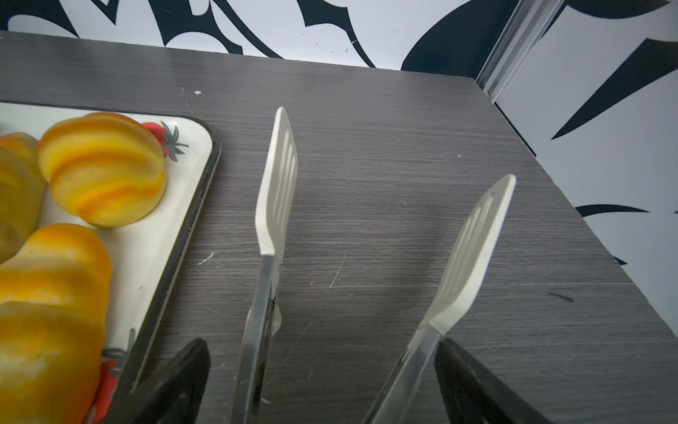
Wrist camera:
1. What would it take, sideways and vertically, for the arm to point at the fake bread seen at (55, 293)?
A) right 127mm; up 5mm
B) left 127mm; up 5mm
B)
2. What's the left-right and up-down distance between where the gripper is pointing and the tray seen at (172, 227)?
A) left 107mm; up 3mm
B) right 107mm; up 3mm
A)
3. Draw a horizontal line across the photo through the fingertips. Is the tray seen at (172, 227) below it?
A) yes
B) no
B)
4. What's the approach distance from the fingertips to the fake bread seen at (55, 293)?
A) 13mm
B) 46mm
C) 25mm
C)
